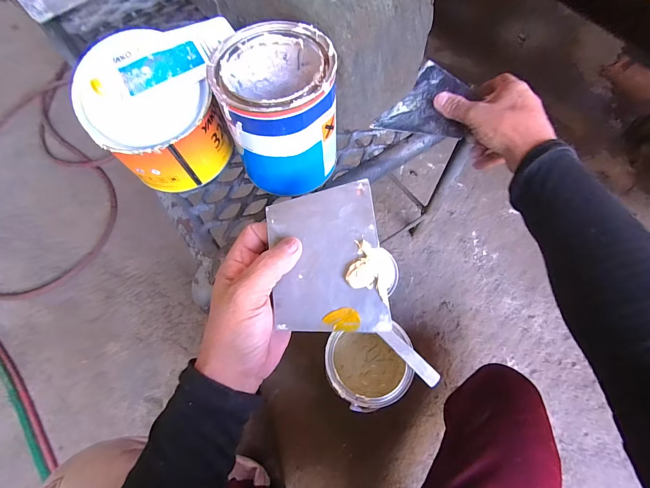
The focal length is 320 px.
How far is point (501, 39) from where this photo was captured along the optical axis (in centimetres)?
146.6

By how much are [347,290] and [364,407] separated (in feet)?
1.300

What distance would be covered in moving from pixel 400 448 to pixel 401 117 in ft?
2.113

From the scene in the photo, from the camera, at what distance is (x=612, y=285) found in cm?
23.2

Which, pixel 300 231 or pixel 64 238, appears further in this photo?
pixel 64 238

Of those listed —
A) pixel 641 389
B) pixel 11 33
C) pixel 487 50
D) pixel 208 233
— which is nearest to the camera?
pixel 641 389

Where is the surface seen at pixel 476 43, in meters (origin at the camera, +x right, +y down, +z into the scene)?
(0.765, -1.015, 1.627)

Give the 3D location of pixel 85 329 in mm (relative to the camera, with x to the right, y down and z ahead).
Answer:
(-583, 209, 782)

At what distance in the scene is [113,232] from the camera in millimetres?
856

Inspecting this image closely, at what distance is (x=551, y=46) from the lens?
4.155 feet

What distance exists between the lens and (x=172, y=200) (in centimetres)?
36.2

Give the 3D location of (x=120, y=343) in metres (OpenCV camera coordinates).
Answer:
(-0.481, 0.233, 0.757)

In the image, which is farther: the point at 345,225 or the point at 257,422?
the point at 257,422

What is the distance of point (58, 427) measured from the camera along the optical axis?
2.251 feet

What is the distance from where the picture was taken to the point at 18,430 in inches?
26.44

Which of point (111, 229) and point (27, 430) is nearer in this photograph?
point (27, 430)

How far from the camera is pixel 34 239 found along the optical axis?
0.870 m

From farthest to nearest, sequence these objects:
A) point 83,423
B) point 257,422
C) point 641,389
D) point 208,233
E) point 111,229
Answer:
1. point 111,229
2. point 83,423
3. point 257,422
4. point 208,233
5. point 641,389

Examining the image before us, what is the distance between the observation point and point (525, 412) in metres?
0.487

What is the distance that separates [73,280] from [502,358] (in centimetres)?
105.9

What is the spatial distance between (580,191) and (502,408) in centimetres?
37.9

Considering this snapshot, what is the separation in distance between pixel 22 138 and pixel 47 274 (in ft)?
1.557

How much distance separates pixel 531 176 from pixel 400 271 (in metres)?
0.534
